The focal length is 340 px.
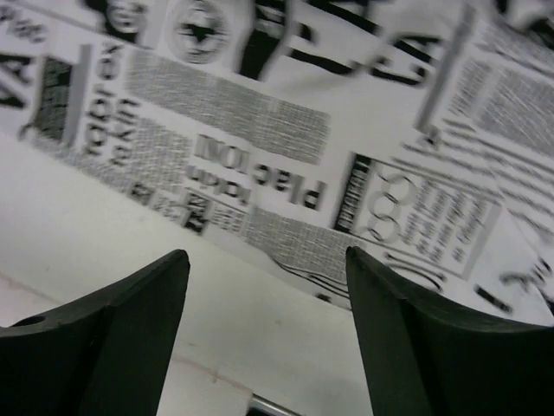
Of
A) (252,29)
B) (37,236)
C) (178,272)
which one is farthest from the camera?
(37,236)

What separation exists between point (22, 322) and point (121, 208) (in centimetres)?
24.5

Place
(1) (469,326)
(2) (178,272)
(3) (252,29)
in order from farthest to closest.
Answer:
(3) (252,29), (2) (178,272), (1) (469,326)

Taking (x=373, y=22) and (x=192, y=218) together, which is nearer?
(x=373, y=22)

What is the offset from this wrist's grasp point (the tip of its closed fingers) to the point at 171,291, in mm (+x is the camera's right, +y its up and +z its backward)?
(-34, -11, 24)

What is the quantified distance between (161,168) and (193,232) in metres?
0.060

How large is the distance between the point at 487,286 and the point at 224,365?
8.72 inches

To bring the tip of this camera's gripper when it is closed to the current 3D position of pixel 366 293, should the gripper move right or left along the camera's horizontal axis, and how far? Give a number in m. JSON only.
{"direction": "right", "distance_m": 0.035}

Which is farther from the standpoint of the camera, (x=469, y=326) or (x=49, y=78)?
(x=49, y=78)

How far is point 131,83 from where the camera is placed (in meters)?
0.281

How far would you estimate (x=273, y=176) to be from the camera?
0.853 ft

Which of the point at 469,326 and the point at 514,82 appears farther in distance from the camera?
the point at 514,82

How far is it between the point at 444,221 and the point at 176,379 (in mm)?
272

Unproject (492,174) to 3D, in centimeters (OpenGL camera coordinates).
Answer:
(14.1, 2.4, -22.2)

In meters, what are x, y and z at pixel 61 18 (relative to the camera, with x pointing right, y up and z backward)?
(-0.186, 0.164, -0.290)

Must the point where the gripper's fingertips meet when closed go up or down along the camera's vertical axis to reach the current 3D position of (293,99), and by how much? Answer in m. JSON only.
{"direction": "up", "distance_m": 0.100}

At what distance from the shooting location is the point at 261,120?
25.6 centimetres

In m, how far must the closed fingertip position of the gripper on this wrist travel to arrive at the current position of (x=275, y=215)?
0.116

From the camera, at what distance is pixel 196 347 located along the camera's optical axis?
309mm

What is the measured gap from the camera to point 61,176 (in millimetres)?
318

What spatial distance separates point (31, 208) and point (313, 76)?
300 mm

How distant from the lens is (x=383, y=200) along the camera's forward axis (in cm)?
24.3

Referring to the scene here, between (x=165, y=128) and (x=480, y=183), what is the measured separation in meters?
0.238

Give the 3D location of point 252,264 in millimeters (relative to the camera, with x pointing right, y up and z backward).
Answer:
(-21, -44, -280)

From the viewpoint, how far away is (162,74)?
0.893 ft

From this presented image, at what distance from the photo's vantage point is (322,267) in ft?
0.859

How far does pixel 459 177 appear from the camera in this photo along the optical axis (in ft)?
0.748
